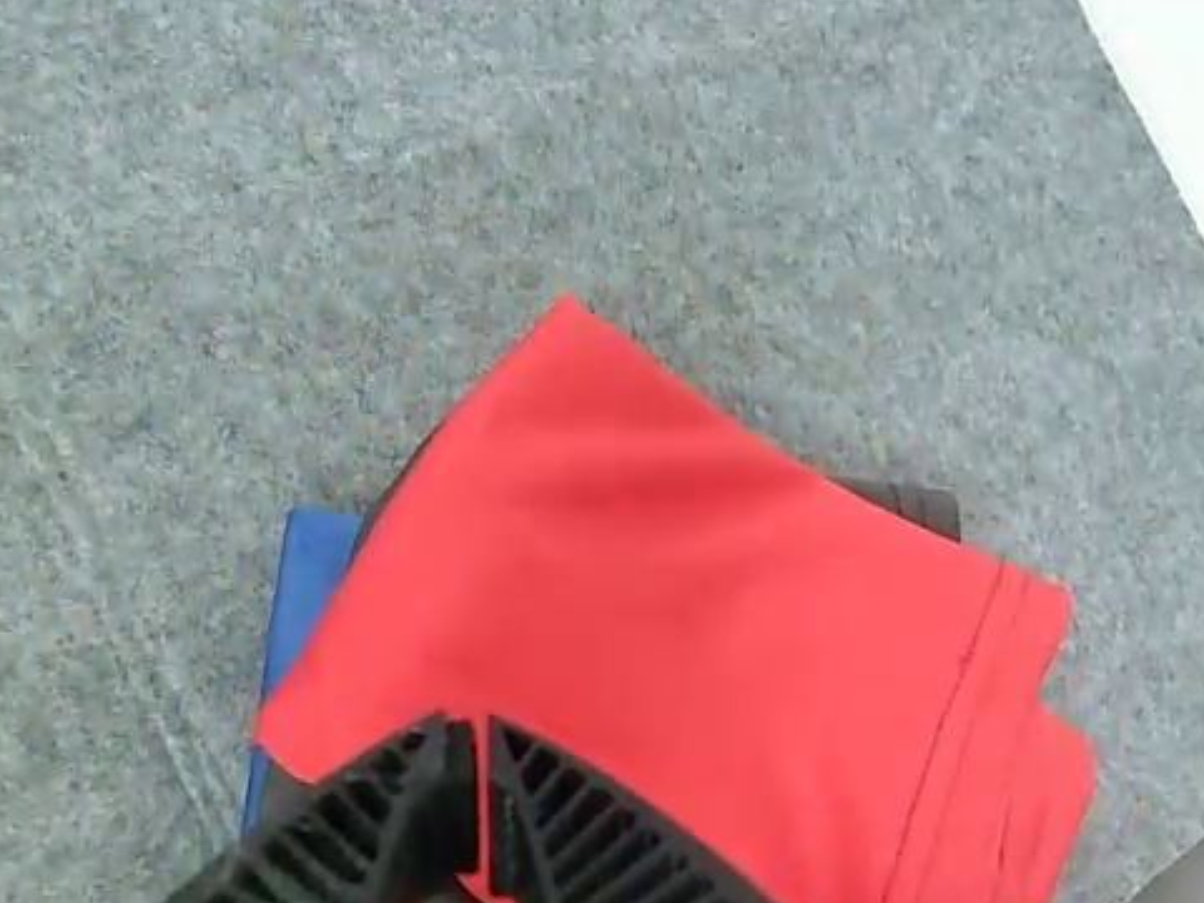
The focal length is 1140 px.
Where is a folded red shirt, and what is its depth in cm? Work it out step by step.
Pixel: (728, 645)
Edge pixels: (384, 509), (1049, 898)
Span in the image = √((1049 − 384)² + (898 − 509)²) = 770 px
True span ≈ 18.5 cm
Distance from the camera = focal length × true span / span in the image = 1140 × 18.5 / 770 = 27.4 cm
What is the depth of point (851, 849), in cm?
26.3
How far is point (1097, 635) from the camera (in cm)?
37.3
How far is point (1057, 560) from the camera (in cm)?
37.4
